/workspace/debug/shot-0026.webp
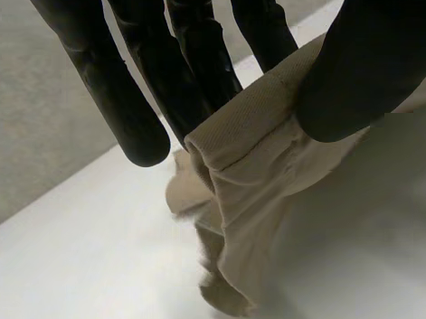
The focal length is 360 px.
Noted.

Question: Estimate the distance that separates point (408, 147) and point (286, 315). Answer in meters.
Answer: approx. 0.221 metres

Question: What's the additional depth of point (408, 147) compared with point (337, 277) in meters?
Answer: approx. 0.075 metres

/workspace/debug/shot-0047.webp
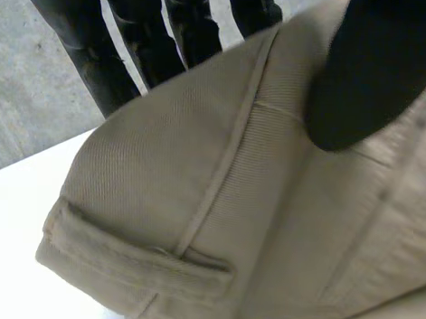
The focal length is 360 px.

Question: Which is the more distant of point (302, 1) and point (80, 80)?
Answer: point (302, 1)

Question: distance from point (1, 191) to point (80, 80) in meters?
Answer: approx. 0.223 metres

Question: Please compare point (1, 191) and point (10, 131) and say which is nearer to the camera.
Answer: point (1, 191)

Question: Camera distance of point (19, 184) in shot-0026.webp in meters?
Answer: approx. 0.800 metres

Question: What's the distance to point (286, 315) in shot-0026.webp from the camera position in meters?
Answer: approx. 0.290 metres

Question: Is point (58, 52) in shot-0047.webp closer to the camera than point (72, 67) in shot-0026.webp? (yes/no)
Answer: yes

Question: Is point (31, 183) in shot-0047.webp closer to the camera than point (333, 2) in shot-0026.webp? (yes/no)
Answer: yes

